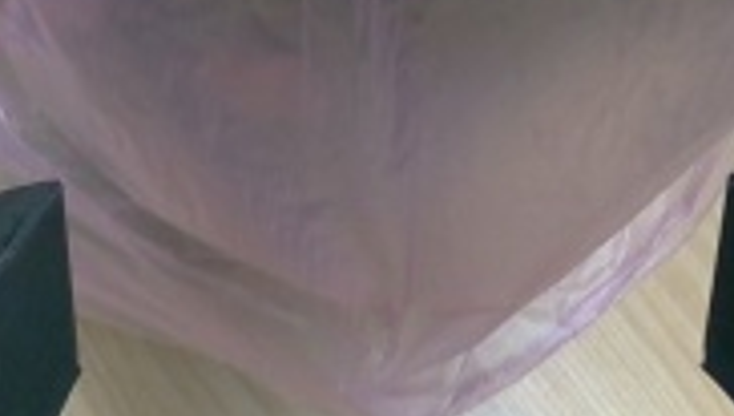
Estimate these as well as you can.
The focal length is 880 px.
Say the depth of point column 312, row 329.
roughly 6.6 inches
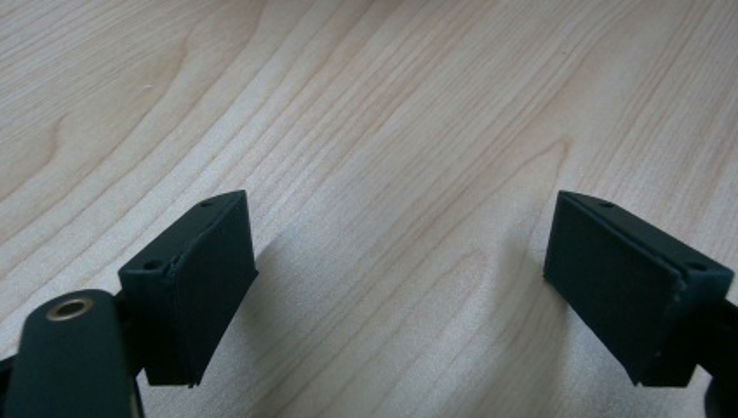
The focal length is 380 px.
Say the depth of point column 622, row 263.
roughly 2.7 inches
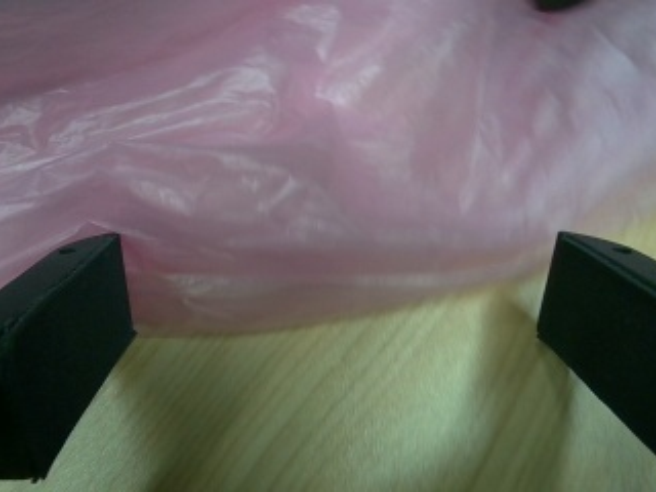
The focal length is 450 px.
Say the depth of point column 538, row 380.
roughly 3.8 inches
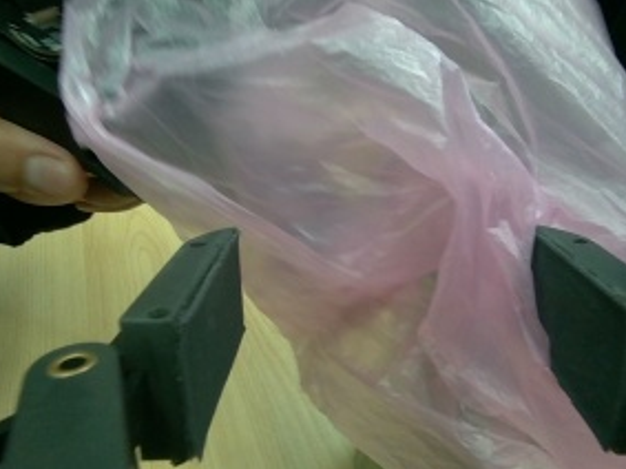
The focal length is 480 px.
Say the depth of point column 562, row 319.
roughly 3.3 inches
